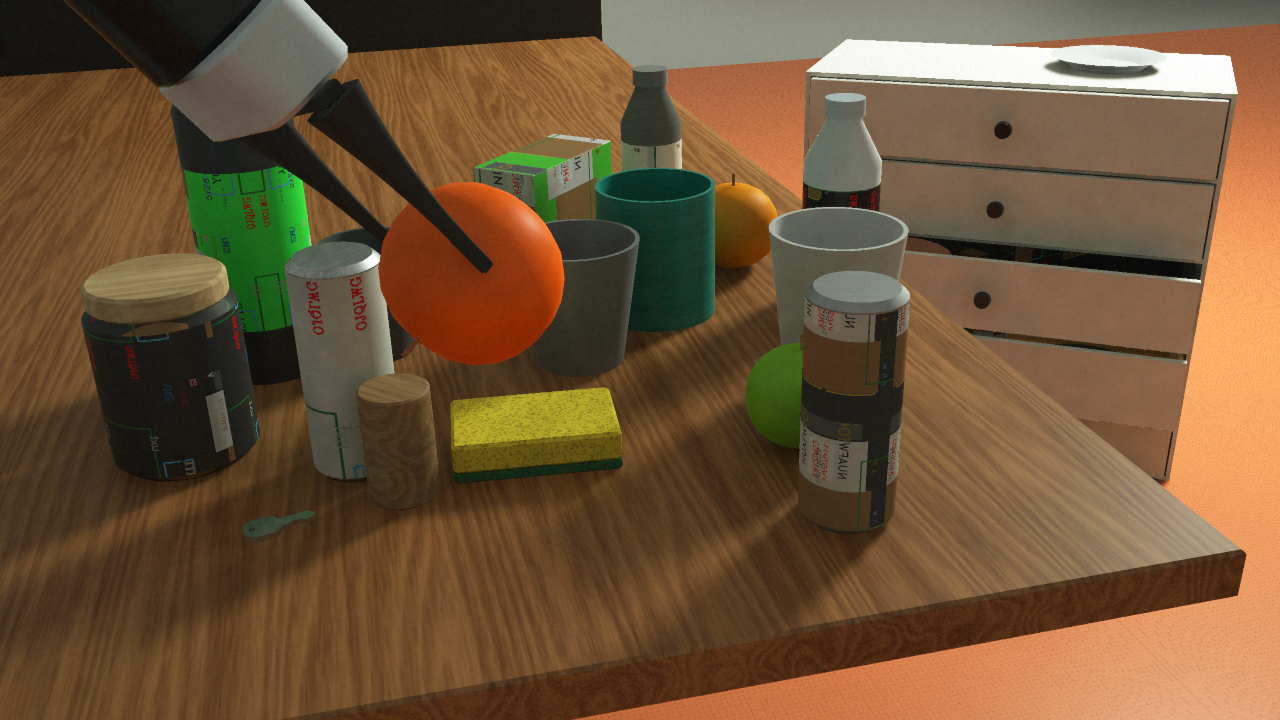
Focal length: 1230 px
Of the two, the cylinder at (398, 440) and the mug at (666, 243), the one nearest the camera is the cylinder.
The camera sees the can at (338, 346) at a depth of 69 centimeters.
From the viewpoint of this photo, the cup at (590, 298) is 82 centimeters away.
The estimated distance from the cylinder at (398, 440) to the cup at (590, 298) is 19 centimeters.
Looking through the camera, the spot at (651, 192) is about 97 centimeters away.
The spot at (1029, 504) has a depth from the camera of 69 centimeters.
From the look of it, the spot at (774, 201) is 121 centimeters from the camera.
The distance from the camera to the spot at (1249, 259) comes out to 300 centimeters.
